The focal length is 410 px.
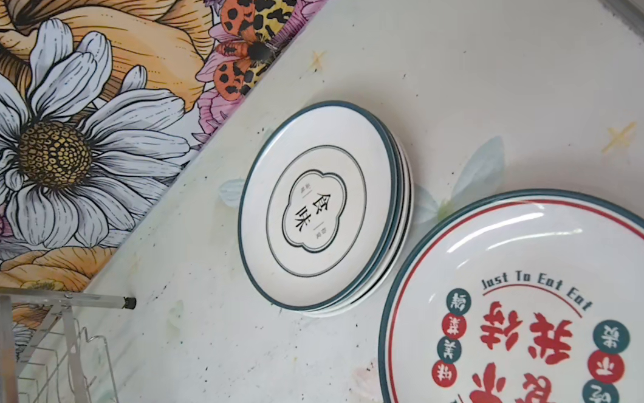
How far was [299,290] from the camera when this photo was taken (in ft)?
1.191

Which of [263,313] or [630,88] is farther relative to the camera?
[263,313]

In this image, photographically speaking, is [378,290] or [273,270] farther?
[273,270]

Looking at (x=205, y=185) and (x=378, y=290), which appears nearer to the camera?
(x=378, y=290)

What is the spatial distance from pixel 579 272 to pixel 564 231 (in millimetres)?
26

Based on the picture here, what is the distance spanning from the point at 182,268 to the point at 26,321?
0.440 metres

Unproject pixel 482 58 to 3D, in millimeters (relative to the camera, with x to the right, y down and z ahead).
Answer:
(133, -107, 345)

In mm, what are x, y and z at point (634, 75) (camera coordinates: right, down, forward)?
(207, -76, 270)

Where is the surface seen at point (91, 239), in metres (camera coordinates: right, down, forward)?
(-0.361, 0.061, 0.669)

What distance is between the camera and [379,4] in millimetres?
438

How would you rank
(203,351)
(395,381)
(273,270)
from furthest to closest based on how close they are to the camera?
1. (203,351)
2. (273,270)
3. (395,381)

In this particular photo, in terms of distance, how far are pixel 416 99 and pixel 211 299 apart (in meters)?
0.308

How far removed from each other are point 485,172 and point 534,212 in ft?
0.202

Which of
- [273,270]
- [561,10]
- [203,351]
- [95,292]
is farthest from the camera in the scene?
[95,292]

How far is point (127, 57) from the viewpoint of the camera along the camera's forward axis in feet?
1.618

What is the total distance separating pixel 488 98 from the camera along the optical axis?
33.1 centimetres

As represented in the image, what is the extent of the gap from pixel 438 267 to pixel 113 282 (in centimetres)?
53.7

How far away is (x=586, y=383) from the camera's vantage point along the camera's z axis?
0.223m

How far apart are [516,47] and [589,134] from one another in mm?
92

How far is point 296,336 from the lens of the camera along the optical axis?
38.7 cm

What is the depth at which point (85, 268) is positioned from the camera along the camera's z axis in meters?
0.709

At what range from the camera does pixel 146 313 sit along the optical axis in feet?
1.849

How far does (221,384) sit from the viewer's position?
17.11 inches
